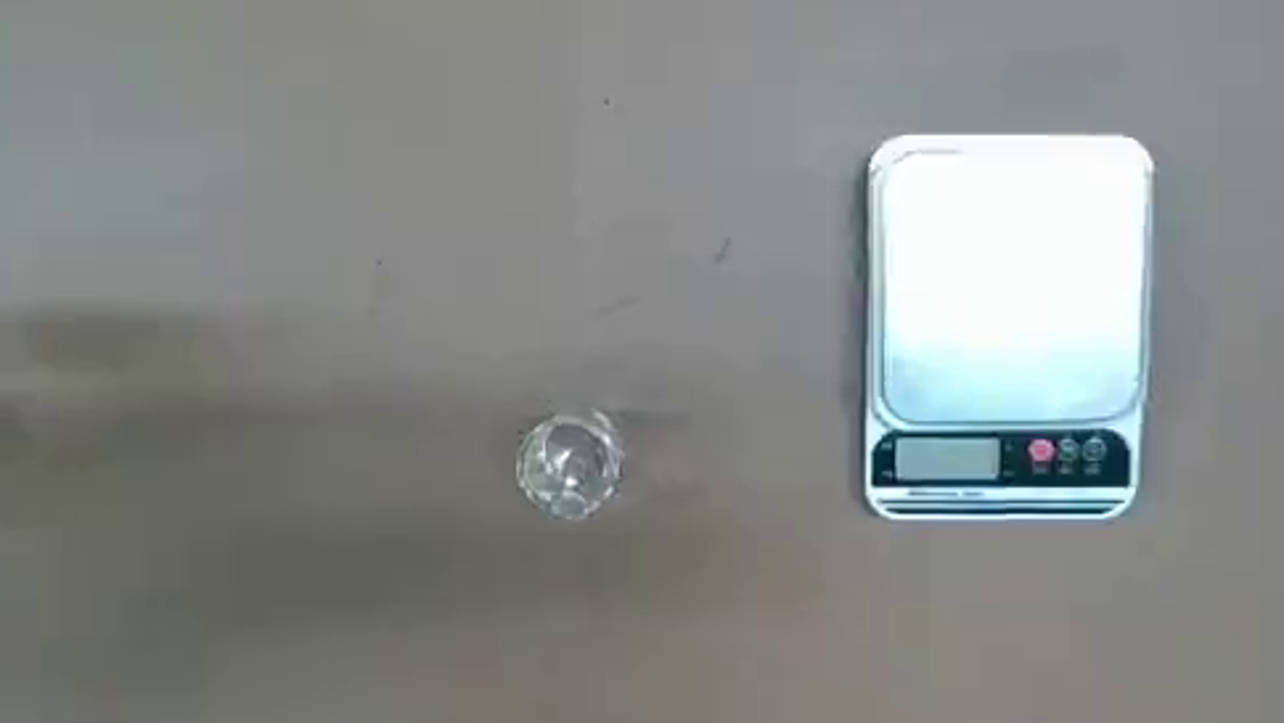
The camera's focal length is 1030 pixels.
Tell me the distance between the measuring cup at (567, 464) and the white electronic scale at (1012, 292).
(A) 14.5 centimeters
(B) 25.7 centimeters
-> (B)
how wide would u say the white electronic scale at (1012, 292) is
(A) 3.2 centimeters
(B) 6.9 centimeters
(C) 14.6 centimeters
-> (C)
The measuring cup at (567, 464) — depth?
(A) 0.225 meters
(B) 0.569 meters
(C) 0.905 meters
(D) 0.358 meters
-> (B)
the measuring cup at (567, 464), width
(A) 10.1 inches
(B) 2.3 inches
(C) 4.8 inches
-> (B)
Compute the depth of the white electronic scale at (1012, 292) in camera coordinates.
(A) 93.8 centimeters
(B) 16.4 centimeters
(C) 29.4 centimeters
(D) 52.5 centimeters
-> (D)
